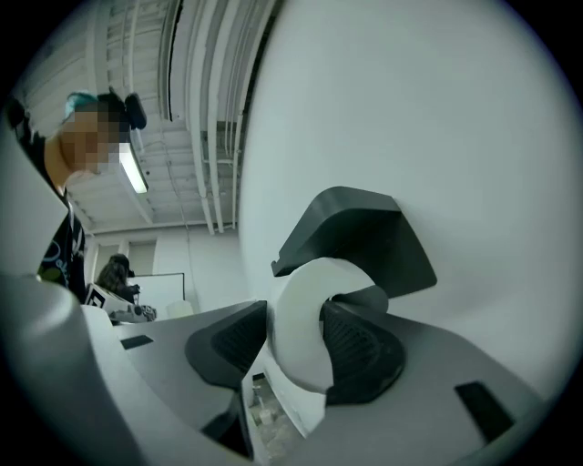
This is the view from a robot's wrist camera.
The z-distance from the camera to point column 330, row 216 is 8.7 centimetres.
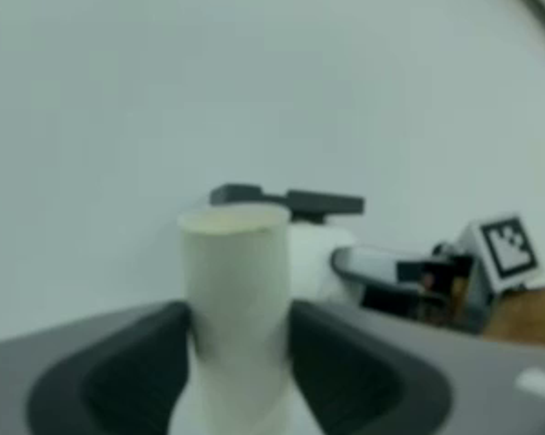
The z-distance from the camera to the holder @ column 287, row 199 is 27.2 centimetres.
